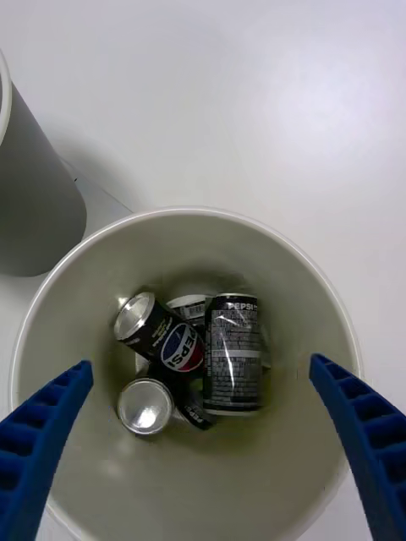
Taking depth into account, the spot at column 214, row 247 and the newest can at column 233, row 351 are 94 mm apart.
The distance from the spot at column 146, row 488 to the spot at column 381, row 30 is 686 mm.
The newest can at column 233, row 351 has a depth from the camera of 288 mm.
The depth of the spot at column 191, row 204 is 461 mm.
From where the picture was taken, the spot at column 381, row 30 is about 517 mm away.
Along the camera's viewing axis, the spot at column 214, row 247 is 261 mm out.
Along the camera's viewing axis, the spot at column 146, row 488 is 235 mm out.
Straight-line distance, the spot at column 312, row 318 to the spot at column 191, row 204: 277 mm.
